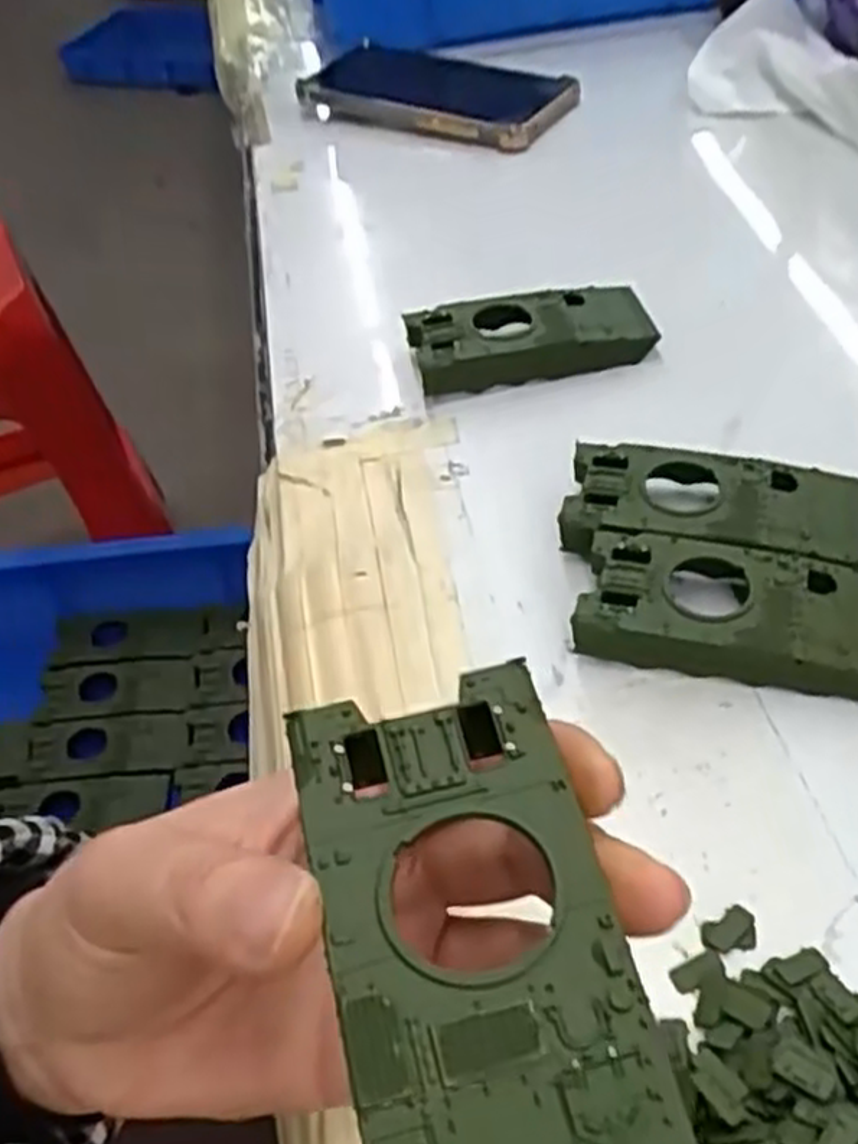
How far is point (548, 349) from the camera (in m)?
0.436
